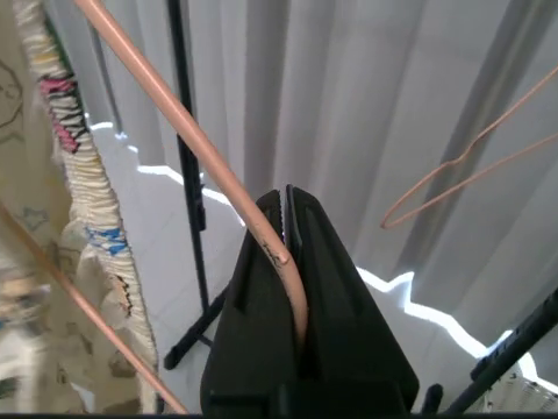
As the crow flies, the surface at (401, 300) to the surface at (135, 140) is 1.39 m.
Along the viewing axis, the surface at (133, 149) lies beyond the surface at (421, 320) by 0.54 m.
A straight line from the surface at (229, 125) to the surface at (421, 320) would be 0.96 m long.
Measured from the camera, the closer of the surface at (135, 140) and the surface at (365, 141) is the surface at (365, 141).
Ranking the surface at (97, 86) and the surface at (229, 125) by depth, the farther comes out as the surface at (97, 86).
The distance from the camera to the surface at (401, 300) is 1.35 m.
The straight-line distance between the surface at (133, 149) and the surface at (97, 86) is 0.34 m.
